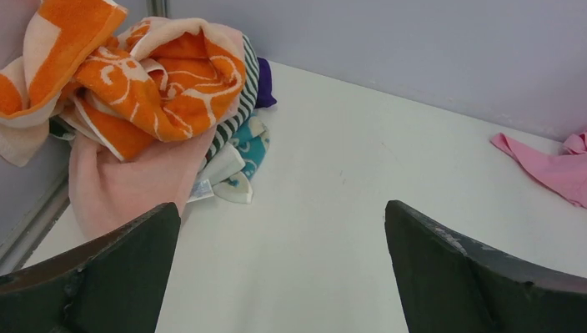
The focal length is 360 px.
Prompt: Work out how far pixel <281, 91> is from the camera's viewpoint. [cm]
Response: 65.3

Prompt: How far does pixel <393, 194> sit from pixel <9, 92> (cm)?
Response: 48.8

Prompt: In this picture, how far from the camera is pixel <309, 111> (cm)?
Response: 63.2

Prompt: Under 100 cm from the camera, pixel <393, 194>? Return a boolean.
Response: True

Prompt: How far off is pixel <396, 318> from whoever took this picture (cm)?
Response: 42.1

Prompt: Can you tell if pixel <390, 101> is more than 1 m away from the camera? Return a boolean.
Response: False

